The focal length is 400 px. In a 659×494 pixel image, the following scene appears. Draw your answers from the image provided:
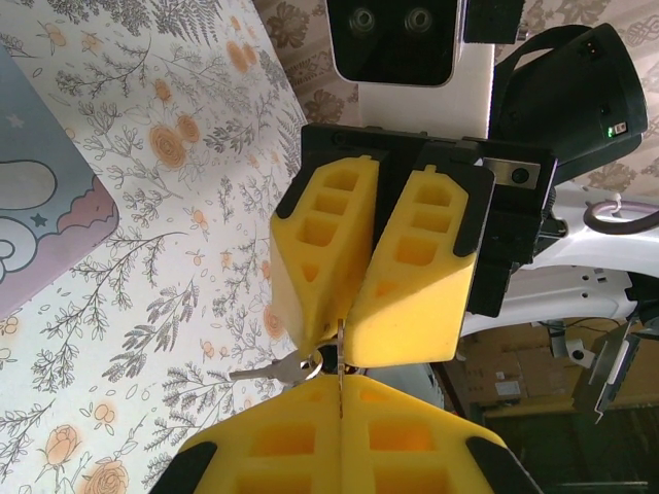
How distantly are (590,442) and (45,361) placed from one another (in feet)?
13.821

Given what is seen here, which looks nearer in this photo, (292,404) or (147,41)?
(292,404)

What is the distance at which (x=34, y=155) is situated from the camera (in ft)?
0.541

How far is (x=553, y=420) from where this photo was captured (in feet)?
12.265

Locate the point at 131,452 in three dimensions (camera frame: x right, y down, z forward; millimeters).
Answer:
(-126, 128, 249)

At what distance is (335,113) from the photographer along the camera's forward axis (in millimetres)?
692

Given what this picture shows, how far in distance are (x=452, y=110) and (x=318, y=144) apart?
0.172 ft

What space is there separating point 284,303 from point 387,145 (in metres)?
0.074

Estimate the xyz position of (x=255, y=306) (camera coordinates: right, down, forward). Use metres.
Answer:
(-0.078, 0.059, 0.406)

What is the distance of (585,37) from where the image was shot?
0.189m

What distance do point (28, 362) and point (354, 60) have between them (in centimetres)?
22.3

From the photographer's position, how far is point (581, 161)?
0.680ft

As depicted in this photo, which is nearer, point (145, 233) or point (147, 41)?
point (145, 233)

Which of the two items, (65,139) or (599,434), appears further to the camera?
(599,434)

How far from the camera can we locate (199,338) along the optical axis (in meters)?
0.326

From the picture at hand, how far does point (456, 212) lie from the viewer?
0.114 m

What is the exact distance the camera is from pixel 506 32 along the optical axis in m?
0.122
